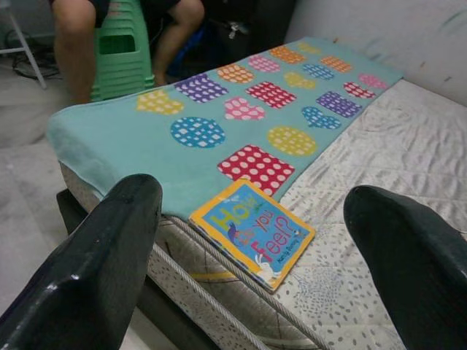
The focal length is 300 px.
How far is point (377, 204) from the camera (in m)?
0.087
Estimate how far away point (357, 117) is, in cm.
97.9
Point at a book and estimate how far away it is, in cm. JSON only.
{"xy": [246, 225], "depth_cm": 54.2}
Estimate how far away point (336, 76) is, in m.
1.184
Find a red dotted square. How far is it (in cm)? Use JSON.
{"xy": [250, 163], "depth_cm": 68.3}
